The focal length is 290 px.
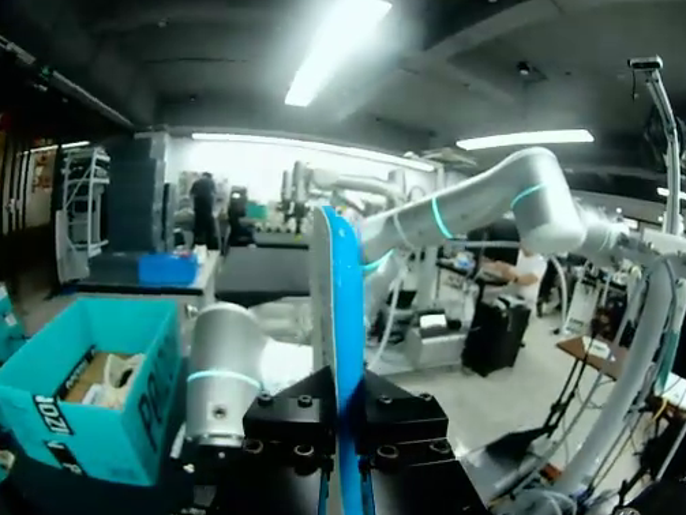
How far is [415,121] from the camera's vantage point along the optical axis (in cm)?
427.1

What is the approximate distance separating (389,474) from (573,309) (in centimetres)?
405.4

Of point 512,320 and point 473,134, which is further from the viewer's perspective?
point 473,134

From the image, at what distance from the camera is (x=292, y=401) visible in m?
0.082

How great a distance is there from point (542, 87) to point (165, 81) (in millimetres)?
4919

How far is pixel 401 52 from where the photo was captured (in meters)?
2.368

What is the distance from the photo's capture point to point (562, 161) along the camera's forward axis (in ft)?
12.336

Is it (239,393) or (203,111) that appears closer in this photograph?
(239,393)

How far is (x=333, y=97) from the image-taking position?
12.113ft

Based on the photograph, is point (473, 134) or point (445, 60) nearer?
point (445, 60)

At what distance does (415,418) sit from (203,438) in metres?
0.288

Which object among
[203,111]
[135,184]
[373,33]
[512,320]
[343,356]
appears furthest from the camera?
[203,111]

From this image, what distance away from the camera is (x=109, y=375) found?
37.5cm

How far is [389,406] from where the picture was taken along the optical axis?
8.0 cm

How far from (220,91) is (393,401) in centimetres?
469.8

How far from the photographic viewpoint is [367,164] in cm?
488.0

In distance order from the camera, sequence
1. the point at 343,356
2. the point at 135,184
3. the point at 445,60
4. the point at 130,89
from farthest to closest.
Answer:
1. the point at 130,89
2. the point at 445,60
3. the point at 135,184
4. the point at 343,356

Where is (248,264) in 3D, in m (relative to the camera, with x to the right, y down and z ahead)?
(-0.605, 0.046, 1.791)

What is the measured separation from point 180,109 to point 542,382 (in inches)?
232.37

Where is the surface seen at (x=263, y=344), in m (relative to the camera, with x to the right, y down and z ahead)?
(-0.112, 0.122, 0.386)

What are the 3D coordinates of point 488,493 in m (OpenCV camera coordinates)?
(0.503, 0.805, 0.640)

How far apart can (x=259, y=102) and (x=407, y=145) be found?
268.4 centimetres

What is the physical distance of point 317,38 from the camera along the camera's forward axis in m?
1.457
